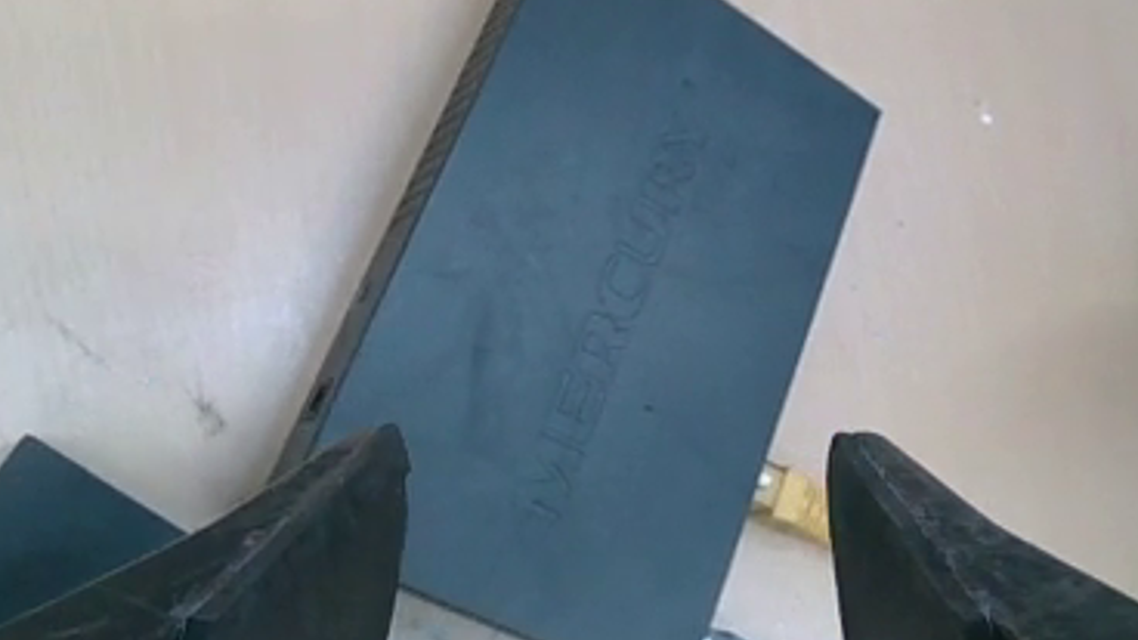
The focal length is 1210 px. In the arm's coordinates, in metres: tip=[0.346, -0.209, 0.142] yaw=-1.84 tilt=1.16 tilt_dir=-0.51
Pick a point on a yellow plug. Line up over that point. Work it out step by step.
Yellow plug: pixel (790, 502)
Going straight down, the gripper lands at: (347, 503)
Error right in the image ≈ 0.106 m
Error up in the image ≈ 0.002 m
Image right, in the arm's axes = (cos(yaw), sin(yaw)) = (cos(-1.84), sin(-1.84)) = (-0.266, -0.964)
Image up, in the arm's axes = (-sin(yaw), cos(yaw)) = (0.964, -0.266)
Move = error right × image right + error up × image up = 0.106 × (-0.266, -0.964) + 0.002 × (0.964, -0.266) = (-0.026, -0.103) m
Target = tip + move = (0.346, -0.209) + (-0.026, -0.103) = (0.320, -0.312) m
Distance to move = √((-0.026)² + (-0.103)²) = 0.106 m
Lined up to begin with (within 0.02 m)? 0.106 ≥ 0.02, so no
